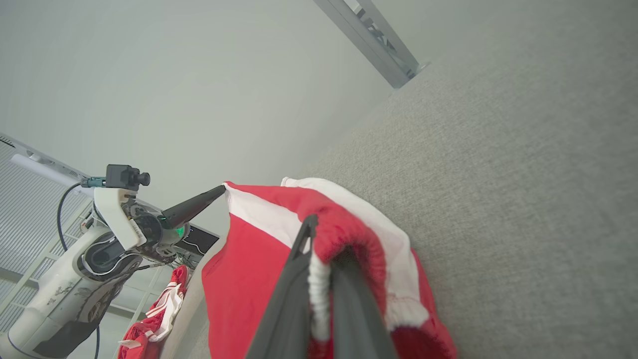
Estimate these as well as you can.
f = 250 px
Prompt: Is the spot at pixel (181, 43) further back in the scene than the spot at pixel (512, 165)? Format: JSON
Response: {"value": true}

Prompt: distance from camera to the spot at pixel (78, 207), in mm? Format: JSON
Response: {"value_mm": 2010}

Prompt: Checking: how far is the spot at pixel (392, 109) from my camera right now, in mm? Format: JSON
Response: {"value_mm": 246}

Prompt: depth from camera for the spot at pixel (571, 129)
Answer in mm. Format: JSON
Response: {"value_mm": 100}

Prompt: Distance between the spot at pixel (512, 165) and the spot at pixel (78, 207) please
Answer in mm. Format: JSON
Response: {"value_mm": 2851}

